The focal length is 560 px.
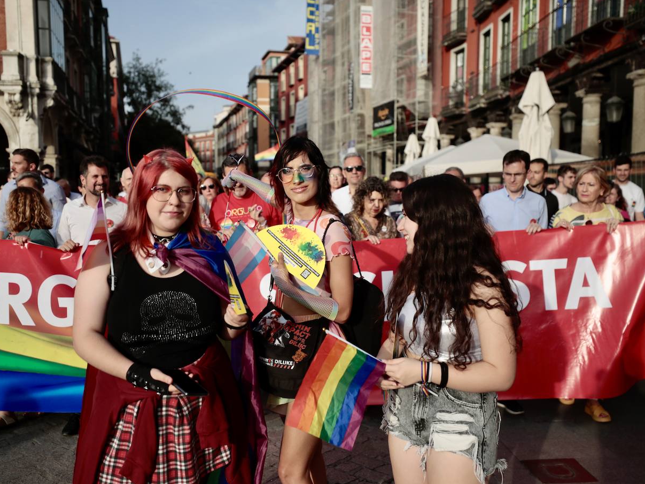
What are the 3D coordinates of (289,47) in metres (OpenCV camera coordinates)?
(-4.06, -23.74, 67.71)

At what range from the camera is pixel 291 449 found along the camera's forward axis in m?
2.34

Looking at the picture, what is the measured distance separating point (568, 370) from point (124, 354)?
11.5 ft

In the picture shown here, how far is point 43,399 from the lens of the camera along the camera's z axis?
415cm

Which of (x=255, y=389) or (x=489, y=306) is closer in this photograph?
(x=489, y=306)

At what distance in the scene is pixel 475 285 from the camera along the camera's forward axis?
1.93m

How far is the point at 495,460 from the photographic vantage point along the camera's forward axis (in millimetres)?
2055

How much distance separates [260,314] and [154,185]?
77cm

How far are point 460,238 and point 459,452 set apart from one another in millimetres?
747

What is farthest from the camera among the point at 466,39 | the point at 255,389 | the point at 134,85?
the point at 134,85

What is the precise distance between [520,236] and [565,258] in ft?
1.22

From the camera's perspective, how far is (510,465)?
11.9 feet

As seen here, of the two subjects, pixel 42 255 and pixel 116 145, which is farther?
pixel 116 145

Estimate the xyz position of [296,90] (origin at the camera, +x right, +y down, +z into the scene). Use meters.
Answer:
(-2.88, -16.57, 60.79)

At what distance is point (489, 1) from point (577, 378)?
862 inches

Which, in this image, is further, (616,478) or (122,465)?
(616,478)

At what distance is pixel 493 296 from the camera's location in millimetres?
1904

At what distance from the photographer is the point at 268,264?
2.81 metres

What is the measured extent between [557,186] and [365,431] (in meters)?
6.41

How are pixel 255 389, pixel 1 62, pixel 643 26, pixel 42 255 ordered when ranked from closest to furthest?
pixel 255 389
pixel 42 255
pixel 643 26
pixel 1 62

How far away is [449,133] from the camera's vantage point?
2763 centimetres

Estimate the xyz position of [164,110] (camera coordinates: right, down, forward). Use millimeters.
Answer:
(-11611, -9602, 40469)

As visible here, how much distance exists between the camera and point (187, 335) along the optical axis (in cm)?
206
